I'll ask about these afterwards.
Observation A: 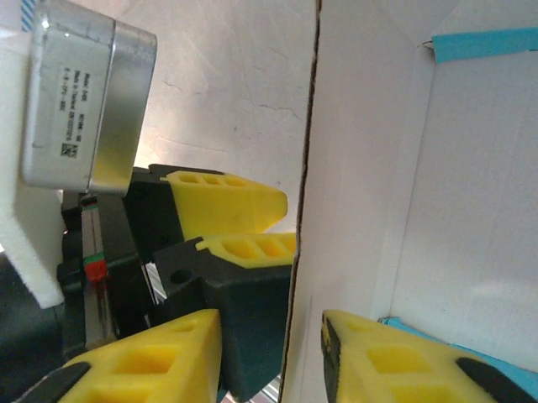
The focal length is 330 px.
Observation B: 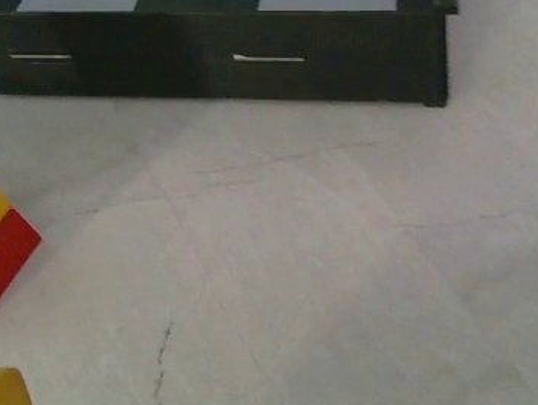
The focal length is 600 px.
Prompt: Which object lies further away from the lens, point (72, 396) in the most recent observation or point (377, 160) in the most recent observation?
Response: Point (377, 160) in the most recent observation is the farther one.

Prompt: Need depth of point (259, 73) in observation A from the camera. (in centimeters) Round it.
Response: Its depth is about 26 centimeters.

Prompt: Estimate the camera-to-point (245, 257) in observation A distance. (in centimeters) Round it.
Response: I'd estimate 11 centimeters.

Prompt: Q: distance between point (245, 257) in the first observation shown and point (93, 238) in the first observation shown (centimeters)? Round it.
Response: roughly 5 centimeters

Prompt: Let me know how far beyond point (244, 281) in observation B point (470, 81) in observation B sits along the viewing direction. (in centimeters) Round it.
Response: It's 3 centimeters deeper.

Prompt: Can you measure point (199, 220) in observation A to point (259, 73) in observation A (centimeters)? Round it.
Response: Approximately 15 centimeters.

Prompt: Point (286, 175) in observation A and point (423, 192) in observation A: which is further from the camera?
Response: I think point (286, 175) in observation A.

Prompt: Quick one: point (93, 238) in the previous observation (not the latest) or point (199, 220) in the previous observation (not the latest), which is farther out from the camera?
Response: My answer is point (199, 220) in the previous observation (not the latest).

